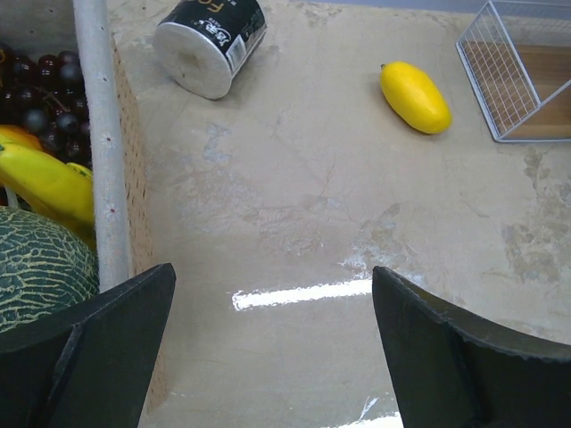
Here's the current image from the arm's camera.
Q1. If a laser dot intended for the worktop at x=294, y=197 fell on the yellow fruit at x=415, y=94, would the dot be off to the left or right of where it should be?
A1. Right.

Q2. Compared with the yellow fruit at x=415, y=94, which side edge of the frame is the worktop at x=294, y=197 farther from, right or left?
A2. Right.

Q3. After applying np.flipud to the image, which would appear higher, the yellow fruit at x=415, y=94 or the worktop at x=294, y=197?
A3. The worktop.

